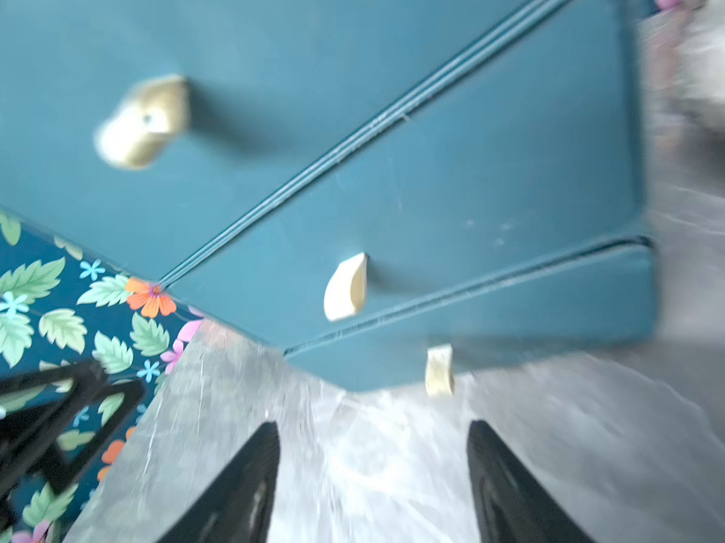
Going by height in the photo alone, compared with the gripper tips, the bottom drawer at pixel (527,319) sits higher.
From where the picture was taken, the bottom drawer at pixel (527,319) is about 134 mm away.
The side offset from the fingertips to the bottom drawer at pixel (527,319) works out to 74 mm right.
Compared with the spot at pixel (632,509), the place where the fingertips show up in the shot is higher.
